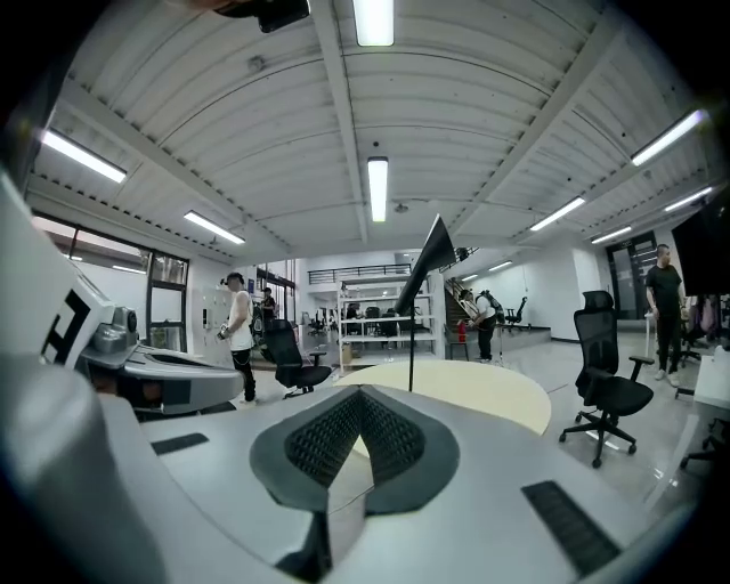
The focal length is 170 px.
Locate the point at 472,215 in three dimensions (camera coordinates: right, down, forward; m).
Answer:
(2.004, -1.484, 2.609)

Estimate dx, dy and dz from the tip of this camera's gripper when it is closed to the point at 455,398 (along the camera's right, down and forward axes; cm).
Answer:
(41.3, 38.3, 51.9)

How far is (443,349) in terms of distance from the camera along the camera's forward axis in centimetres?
336.0

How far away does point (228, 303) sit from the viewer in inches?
149.73

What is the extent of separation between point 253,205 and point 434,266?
302.6 cm

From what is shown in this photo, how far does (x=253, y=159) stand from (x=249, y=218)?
4.470ft

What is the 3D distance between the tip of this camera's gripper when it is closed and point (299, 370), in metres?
2.255

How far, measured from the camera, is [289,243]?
3.941m

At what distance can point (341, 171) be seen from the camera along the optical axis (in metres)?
1.920

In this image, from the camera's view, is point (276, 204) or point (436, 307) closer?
point (276, 204)

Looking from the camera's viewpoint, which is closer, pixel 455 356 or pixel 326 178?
pixel 326 178

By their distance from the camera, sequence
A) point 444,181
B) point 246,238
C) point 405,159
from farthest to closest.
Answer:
1. point 246,238
2. point 444,181
3. point 405,159

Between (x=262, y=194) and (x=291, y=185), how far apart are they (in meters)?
0.488

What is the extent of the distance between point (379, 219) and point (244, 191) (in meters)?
2.047

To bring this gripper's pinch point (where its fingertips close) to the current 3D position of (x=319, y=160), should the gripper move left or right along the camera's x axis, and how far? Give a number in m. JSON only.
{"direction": "left", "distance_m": 0.483}

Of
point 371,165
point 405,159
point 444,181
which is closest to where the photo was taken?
point 371,165

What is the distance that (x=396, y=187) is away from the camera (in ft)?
7.518

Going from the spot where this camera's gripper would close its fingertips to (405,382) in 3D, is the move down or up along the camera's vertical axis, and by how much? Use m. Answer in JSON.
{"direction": "down", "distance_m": 0.413}

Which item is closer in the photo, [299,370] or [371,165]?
[371,165]

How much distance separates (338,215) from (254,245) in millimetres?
2344

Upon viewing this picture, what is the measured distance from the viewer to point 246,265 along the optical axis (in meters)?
4.344

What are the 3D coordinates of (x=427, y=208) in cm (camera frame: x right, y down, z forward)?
(120.3, -163.4, 283.0)

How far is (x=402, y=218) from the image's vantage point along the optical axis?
319.7 centimetres

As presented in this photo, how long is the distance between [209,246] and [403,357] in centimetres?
539.9

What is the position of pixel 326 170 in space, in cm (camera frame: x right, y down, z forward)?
(-43.7, -161.1, 187.3)

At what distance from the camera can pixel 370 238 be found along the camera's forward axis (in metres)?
4.059

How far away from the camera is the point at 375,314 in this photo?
3560 millimetres
